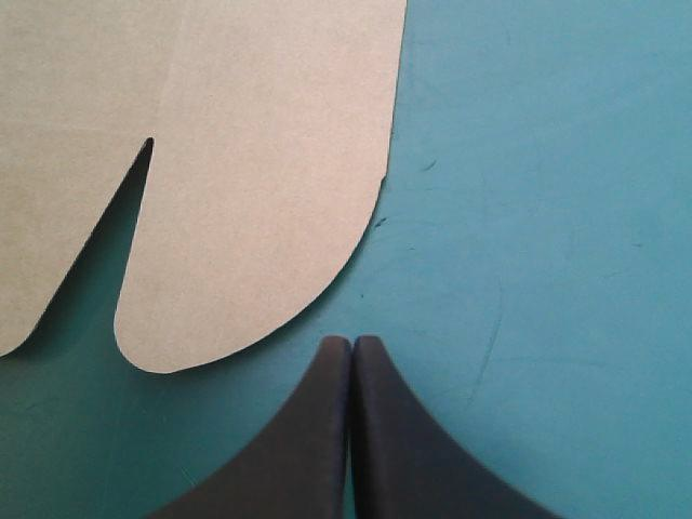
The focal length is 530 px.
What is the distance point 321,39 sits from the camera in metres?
0.215

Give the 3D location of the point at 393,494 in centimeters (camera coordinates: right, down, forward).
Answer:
(0.6, 3.1, 6.4)

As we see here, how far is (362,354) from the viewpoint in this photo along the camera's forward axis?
0.107 m

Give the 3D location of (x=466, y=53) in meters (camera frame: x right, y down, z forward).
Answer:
(0.047, -0.070, 0.208)

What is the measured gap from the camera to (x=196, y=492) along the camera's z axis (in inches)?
2.50

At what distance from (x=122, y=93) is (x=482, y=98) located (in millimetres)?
144

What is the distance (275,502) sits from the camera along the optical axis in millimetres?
61

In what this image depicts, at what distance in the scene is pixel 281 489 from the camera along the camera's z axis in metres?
0.064

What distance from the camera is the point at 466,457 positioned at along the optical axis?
0.074 meters

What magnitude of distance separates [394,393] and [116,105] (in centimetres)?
18.1

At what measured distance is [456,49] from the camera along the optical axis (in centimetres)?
20.9

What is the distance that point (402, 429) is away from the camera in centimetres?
8.1

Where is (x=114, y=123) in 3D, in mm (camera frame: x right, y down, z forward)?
(-93, -45, 217)

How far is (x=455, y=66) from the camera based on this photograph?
0.677 feet
